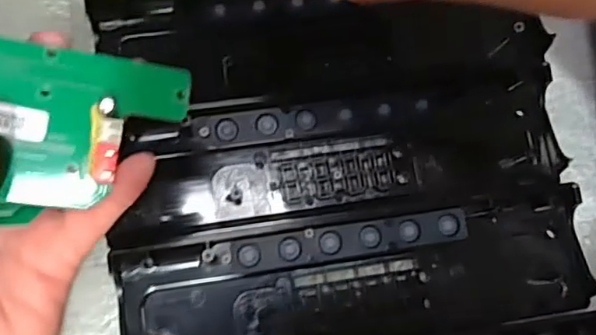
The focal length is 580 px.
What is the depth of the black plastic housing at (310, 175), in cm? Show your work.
Opposite edges: (114, 226), (565, 160)
Real size ~ 24.7 cm
Size in pixels = sqrt((565 - 114)**2 + (226 - 160)**2) = 456 px
Depth = focal length * real size / size in pixels = 580 * 24.7 / 456 = 31.4 cm
